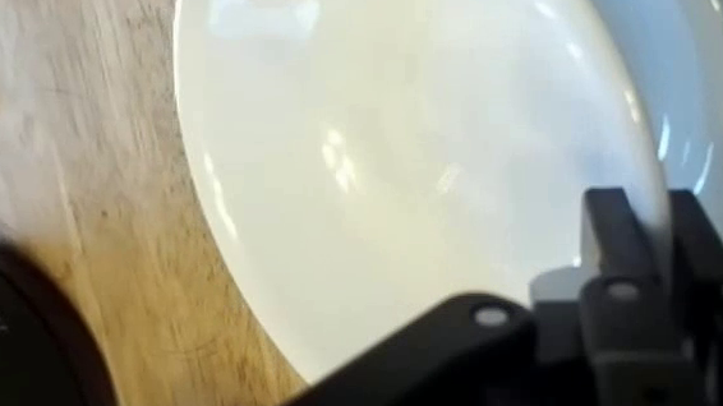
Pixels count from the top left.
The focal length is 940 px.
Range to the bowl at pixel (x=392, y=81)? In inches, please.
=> 8.4 inches
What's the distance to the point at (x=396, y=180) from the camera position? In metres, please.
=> 0.226 metres
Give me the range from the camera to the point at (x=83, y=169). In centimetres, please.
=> 40.6 centimetres
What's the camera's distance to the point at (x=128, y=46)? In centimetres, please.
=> 36.4 centimetres
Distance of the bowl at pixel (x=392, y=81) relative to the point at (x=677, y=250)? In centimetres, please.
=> 9.0 centimetres
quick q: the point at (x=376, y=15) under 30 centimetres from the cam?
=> Yes
